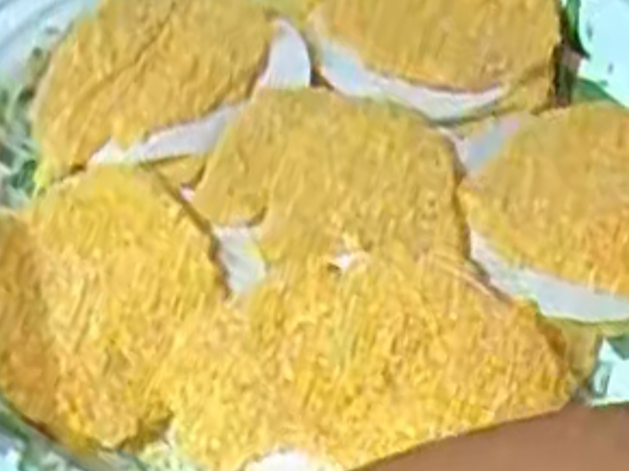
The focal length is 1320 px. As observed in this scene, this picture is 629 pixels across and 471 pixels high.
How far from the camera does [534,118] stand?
597mm

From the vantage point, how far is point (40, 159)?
62.1 centimetres

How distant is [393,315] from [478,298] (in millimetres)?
38

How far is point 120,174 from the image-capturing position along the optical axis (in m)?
0.586

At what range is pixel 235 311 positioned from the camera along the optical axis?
52.6 centimetres

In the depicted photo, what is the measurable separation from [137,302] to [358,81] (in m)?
0.160

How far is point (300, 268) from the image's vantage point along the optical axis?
54.0 cm

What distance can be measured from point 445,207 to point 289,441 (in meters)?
0.132

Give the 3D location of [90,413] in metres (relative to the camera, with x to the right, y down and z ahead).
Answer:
(-0.087, 0.069, 0.520)

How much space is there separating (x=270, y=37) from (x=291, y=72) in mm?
22

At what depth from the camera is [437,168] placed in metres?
0.580

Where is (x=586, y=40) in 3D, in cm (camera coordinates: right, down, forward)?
(13.5, -9.7, 64.7)

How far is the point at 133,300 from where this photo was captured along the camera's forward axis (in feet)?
1.780

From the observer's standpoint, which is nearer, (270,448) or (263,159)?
(270,448)

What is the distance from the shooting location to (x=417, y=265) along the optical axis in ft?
1.758

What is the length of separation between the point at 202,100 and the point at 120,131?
4.2 centimetres

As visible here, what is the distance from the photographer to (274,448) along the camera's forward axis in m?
0.502

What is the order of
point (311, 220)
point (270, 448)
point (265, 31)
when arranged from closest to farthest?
point (270, 448) < point (311, 220) < point (265, 31)

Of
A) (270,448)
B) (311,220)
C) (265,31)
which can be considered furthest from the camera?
(265,31)

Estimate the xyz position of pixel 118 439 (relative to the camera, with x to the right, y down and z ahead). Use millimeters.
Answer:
(-76, 79, 518)

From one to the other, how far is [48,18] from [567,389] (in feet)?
1.017

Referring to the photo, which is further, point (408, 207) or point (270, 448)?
point (408, 207)

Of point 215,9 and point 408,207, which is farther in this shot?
point 215,9
